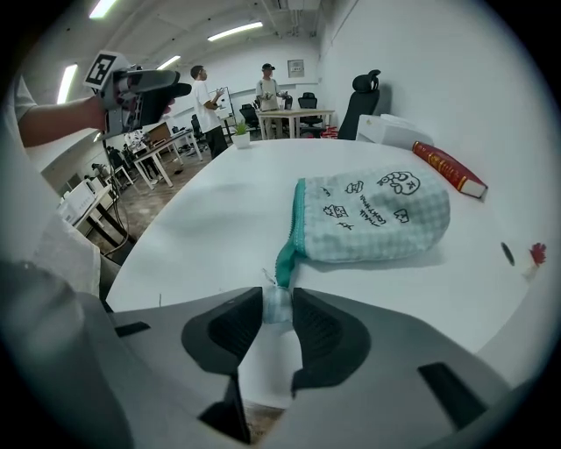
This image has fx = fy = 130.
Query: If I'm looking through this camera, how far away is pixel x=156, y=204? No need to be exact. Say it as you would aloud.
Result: One hundred seventy-seven centimetres.
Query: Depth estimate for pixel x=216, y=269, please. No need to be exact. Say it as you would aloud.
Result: Thirteen centimetres.
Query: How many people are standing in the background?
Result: Two people
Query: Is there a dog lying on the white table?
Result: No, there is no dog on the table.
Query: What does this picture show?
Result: A gripper holds a strip attached to a pale checked fabric item on a white table, in a large room with desks and people in the background.
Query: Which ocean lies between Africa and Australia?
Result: The Indian Ocean
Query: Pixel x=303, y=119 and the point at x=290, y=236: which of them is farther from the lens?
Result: Pixel x=303, y=119.
